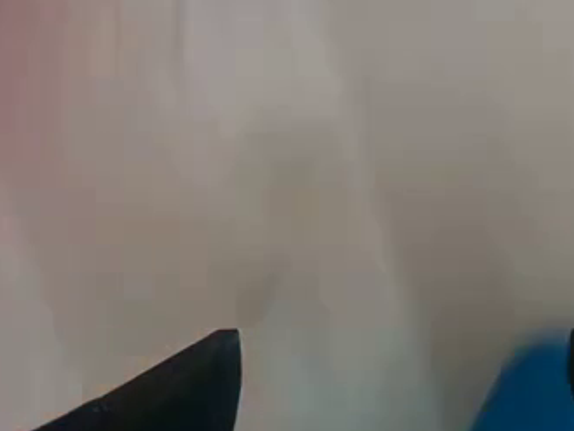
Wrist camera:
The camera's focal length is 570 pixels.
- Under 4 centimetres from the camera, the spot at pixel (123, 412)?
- no
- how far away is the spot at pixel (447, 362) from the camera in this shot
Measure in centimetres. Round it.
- 16 centimetres.
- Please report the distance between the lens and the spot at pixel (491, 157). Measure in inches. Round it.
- Roughly 6 inches.
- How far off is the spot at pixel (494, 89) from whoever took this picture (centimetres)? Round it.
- Approximately 15 centimetres.
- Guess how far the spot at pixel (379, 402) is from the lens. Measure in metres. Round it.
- It's about 0.16 metres away.
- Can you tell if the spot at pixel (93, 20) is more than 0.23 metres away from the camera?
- no
